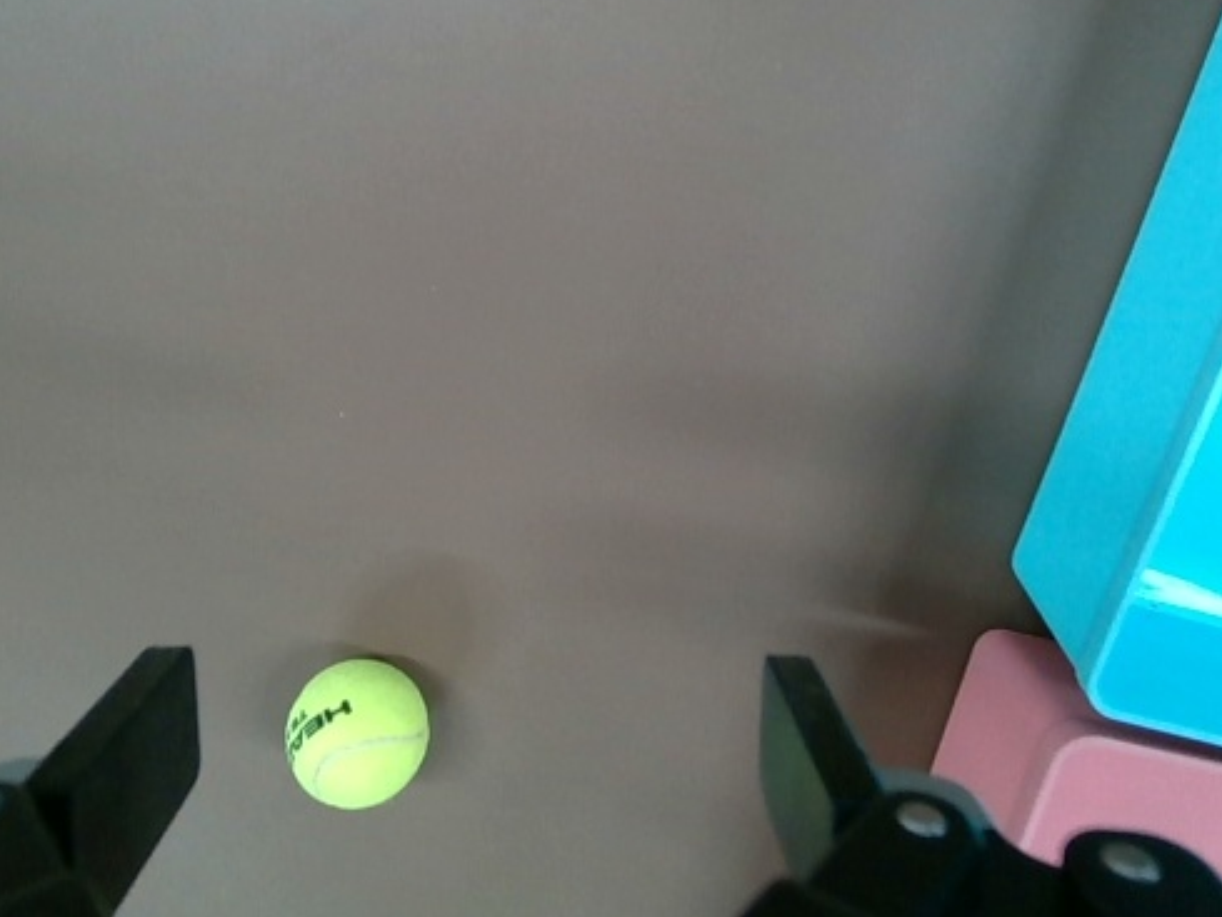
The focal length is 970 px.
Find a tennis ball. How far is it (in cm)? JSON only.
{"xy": [358, 720], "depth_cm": 42.4}
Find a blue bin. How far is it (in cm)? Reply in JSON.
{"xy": [1180, 550], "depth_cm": 45.1}
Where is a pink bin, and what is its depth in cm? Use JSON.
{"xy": [1030, 720], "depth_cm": 39.3}
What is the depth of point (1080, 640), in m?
0.38
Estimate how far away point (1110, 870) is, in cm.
9.4
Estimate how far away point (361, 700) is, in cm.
43.1
